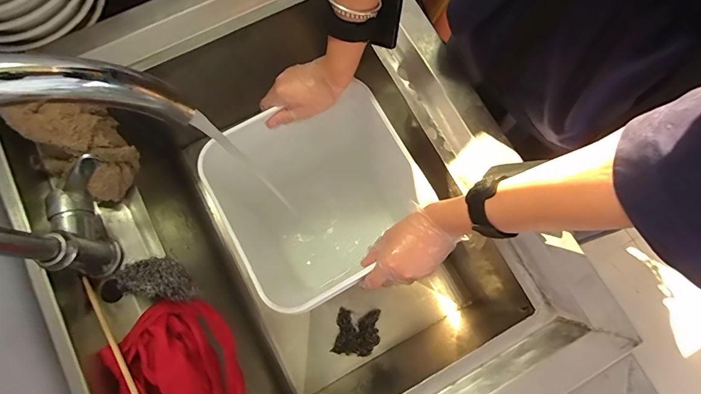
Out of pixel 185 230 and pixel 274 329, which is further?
pixel 274 329

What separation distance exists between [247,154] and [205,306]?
12.69 inches

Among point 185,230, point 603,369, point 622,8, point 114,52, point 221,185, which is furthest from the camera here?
point 221,185

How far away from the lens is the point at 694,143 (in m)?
0.20

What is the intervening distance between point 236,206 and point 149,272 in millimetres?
265

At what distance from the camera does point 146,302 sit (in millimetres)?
464

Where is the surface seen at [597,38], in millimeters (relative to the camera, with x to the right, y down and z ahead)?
(226, -145, 350)

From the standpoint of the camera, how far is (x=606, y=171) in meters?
0.24

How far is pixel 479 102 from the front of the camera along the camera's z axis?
1.684ft

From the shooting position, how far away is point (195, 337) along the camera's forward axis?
44.6 cm

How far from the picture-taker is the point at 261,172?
0.72 metres

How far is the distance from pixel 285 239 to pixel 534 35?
0.50 meters

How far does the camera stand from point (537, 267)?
1.577 ft

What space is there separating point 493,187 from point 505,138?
17.4 centimetres

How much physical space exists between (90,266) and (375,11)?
43.3cm

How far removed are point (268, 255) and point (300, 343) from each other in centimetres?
17.3

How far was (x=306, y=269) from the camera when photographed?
0.69 meters

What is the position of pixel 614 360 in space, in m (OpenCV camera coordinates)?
(0.304, 0.188, 0.444)

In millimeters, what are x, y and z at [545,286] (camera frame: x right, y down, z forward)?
(240, 110, 474)

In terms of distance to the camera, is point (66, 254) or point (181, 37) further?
point (181, 37)

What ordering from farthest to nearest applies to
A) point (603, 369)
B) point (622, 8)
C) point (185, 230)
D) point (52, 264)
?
point (185, 230)
point (603, 369)
point (52, 264)
point (622, 8)

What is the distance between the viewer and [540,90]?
1.366ft

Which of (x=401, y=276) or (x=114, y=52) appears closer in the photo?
(x=401, y=276)
